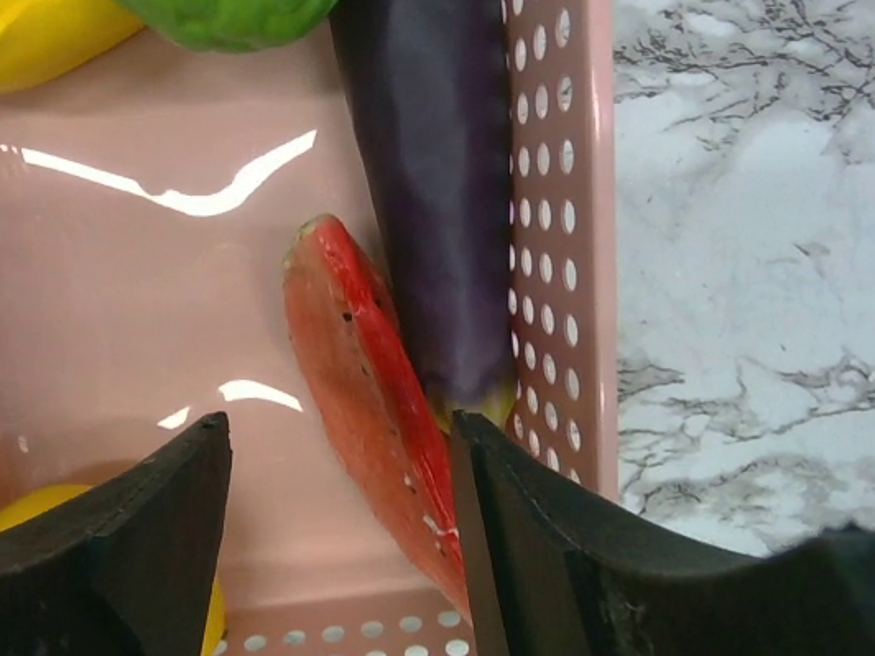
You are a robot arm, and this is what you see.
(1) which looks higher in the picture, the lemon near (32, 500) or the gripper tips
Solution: In the picture, the gripper tips appear higher than the lemon near (32, 500).
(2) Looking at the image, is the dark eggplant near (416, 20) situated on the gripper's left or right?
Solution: Right, that's it.
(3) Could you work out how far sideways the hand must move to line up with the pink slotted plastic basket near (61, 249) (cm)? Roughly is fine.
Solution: 10 centimeters to the left to line up with the pink slotted plastic basket near (61, 249).
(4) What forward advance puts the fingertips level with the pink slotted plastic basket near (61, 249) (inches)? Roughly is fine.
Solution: It's 4 inches.
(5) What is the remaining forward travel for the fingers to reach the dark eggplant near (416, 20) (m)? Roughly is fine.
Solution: 0.10 meters or so.
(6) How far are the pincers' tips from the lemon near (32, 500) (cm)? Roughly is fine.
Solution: approx 12 centimeters
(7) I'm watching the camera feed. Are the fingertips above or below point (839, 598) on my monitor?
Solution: In the image, the fingertips are above point (839, 598).
